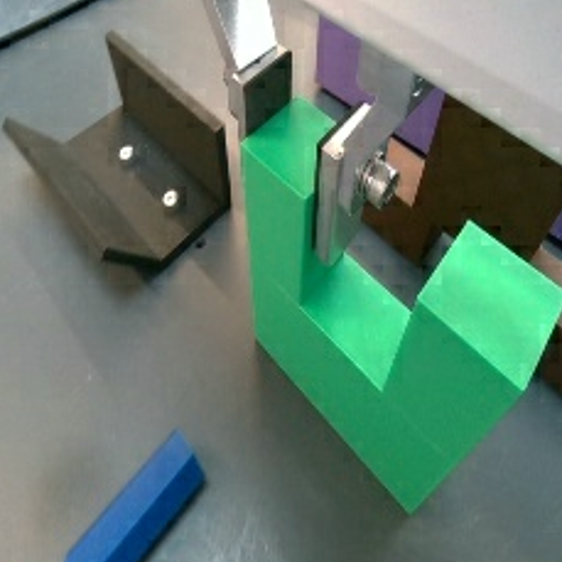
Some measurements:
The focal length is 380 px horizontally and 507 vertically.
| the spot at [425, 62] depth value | 7.1 cm |
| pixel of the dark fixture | [131, 170] |
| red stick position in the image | not in frame |
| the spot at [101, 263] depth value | 23.5 cm |
